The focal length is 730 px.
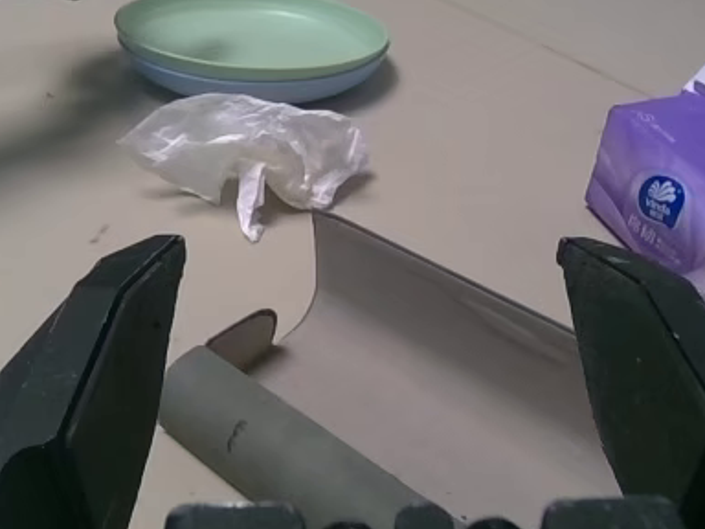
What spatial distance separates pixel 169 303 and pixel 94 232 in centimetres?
22.9

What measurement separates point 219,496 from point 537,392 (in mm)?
107

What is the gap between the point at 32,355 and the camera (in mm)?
88

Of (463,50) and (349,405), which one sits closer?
(349,405)

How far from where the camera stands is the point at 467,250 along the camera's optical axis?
0.343 m

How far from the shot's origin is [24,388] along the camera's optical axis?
8.4cm

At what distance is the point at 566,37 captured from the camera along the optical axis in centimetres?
60.8

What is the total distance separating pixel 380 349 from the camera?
0.916 ft

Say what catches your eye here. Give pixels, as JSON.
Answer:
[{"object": "light blue plate", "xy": [254, 87]}]

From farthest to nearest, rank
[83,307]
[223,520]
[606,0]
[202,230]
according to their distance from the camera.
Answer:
[606,0]
[202,230]
[83,307]
[223,520]

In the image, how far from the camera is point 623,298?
107 millimetres

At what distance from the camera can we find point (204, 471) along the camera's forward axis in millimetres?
231

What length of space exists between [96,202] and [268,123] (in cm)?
9.3

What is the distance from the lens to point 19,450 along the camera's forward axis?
0.248 ft

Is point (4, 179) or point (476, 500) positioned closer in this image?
point (476, 500)

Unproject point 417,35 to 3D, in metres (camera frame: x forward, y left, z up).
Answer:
(0.580, -0.052, 0.186)

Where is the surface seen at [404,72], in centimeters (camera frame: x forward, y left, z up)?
(51.4, -3.7, 13.8)

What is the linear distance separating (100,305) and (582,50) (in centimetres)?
56.3
